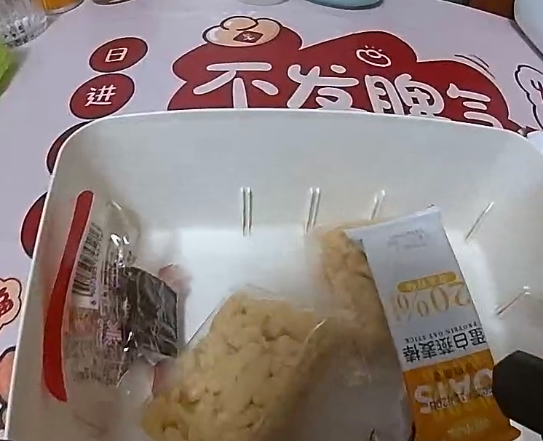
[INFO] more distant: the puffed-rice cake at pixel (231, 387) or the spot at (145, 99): The spot at (145, 99)
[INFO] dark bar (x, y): (154, 314)
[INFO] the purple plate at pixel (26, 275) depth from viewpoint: No purple plate visible
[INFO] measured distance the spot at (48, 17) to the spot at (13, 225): 33 cm
